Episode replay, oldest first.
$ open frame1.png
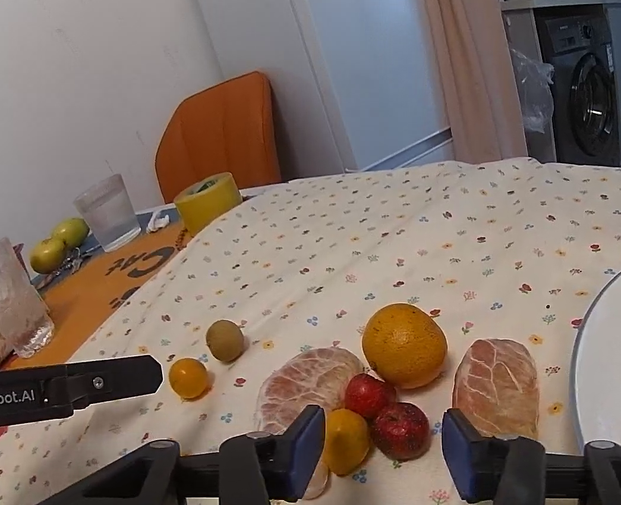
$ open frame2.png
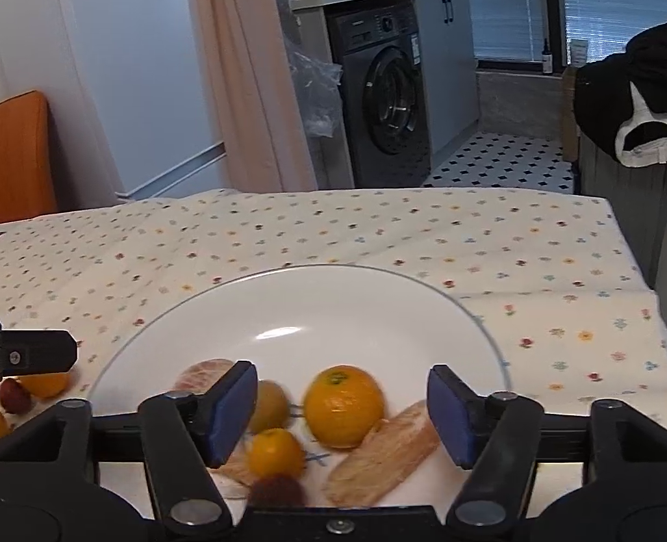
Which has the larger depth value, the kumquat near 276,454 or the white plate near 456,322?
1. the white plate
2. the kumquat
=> 1.
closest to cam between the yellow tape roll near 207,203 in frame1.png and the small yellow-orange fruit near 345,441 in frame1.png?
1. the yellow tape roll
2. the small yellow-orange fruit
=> 2.
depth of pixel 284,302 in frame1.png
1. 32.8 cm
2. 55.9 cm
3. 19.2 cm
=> 1.
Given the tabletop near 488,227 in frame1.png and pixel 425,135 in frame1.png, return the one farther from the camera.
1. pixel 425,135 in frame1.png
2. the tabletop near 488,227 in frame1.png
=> 1.
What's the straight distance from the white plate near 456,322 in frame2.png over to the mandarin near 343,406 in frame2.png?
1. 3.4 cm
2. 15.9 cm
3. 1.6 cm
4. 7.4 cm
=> 4.
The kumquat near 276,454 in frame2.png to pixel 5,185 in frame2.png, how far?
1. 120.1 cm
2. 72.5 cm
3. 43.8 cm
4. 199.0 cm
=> 1.
